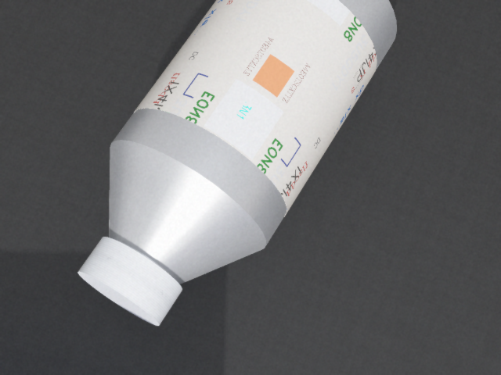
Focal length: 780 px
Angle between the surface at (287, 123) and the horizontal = 37 degrees
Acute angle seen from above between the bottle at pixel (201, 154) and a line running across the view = 59 degrees
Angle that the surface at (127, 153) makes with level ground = 51 degrees
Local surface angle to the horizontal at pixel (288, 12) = 3 degrees
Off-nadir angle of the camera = 21 degrees
